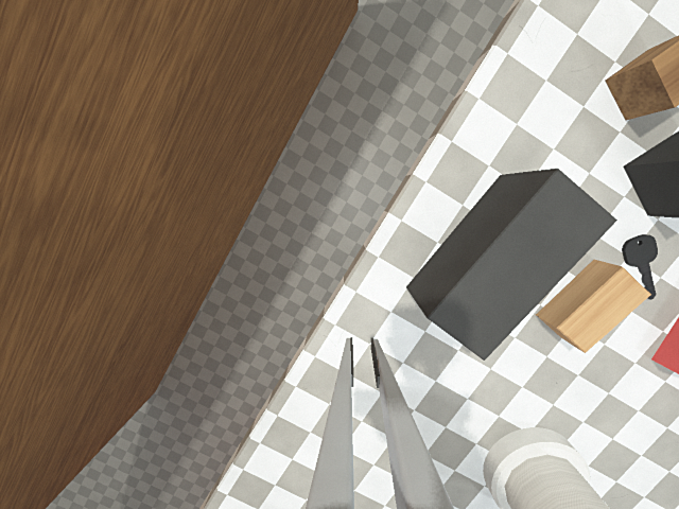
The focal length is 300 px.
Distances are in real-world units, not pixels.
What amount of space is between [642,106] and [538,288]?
0.157 meters

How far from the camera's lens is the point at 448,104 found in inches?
41.23

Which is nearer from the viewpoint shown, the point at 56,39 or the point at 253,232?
the point at 56,39

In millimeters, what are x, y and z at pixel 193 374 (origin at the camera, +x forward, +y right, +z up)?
(1266, -616, -509)

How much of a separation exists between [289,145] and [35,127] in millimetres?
867

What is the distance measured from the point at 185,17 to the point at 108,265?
14.58 inches

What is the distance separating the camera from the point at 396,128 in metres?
1.065

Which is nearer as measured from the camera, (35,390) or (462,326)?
(462,326)

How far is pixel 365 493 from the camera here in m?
0.301

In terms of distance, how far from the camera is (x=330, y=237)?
114.4cm

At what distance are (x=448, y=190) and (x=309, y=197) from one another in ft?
2.987

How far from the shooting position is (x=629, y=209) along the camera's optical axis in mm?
243

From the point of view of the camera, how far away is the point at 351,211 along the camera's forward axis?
112.4 cm

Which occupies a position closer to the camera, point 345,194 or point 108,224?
point 108,224

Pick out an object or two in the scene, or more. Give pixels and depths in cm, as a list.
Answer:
- box (507, 256): 18.4 cm
- block (593, 304): 23.0 cm
- cube (648, 82): 20.0 cm
- key (642, 258): 24.8 cm

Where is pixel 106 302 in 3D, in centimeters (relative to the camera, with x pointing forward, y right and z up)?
(53.0, -41.2, -8.5)

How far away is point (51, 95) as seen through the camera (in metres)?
0.262

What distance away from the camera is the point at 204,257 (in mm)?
902
